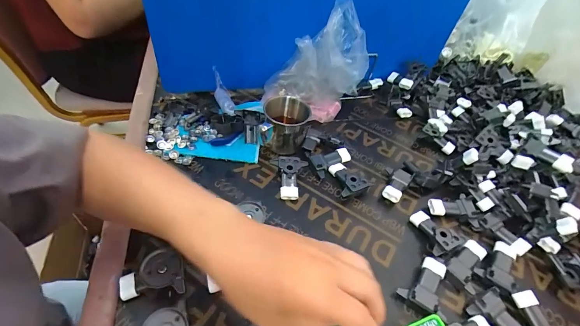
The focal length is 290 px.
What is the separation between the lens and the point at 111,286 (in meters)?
0.311

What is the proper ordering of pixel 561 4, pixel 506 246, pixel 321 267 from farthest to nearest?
pixel 561 4 → pixel 506 246 → pixel 321 267

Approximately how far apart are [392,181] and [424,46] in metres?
0.393

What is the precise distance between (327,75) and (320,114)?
9.1 cm

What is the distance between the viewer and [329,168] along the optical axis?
472mm

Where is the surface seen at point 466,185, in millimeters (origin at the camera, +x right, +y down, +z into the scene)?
(284, 37, 476)

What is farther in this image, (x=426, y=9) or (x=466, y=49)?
(x=466, y=49)

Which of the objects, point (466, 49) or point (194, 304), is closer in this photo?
point (194, 304)

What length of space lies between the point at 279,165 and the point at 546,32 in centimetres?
67.3

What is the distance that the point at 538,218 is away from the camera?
431 millimetres

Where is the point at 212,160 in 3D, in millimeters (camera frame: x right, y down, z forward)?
(-122, -5, 464)

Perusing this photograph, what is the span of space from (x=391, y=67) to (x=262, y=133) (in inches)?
16.07

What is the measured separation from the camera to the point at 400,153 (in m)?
0.537

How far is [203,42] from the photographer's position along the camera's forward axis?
579 millimetres

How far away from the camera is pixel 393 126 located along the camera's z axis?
59.5 cm

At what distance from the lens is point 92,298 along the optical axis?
0.981 ft

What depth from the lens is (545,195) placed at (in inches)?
17.07

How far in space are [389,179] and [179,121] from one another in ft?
1.193

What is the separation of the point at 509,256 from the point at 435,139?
0.234m

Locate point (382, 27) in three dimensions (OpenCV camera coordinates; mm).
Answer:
(187, -276, 598)

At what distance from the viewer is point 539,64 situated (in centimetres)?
69.3

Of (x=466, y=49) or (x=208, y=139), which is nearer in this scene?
(x=208, y=139)

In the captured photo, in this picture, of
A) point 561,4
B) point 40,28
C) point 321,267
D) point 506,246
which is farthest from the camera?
point 40,28
